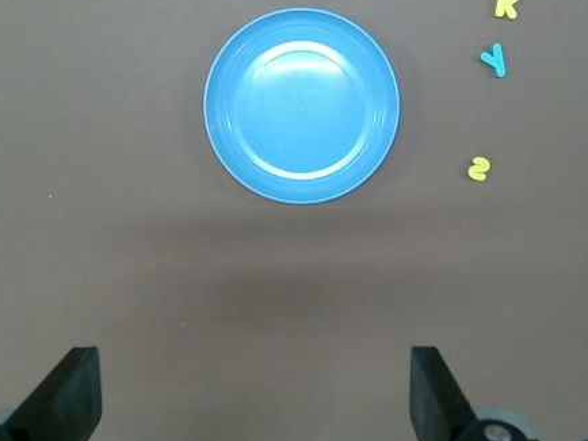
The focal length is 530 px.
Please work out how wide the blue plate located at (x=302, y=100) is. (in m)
0.197 m

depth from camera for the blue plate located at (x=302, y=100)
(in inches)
21.5 in

